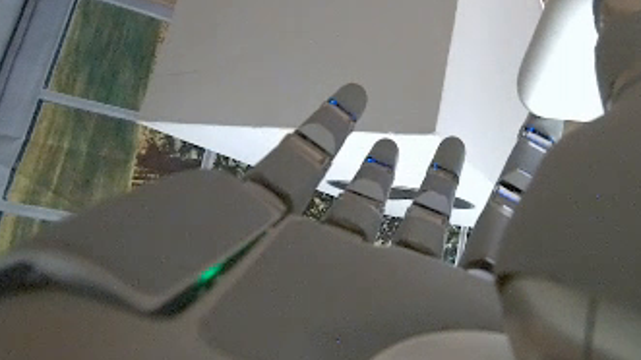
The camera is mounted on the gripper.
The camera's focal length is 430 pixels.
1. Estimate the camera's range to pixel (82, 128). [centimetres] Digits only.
64.6
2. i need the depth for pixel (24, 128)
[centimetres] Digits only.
63.7
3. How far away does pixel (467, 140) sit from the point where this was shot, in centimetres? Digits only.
23.7
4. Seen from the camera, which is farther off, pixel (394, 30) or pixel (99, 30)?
pixel (99, 30)
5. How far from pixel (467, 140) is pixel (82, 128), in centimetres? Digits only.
55.2
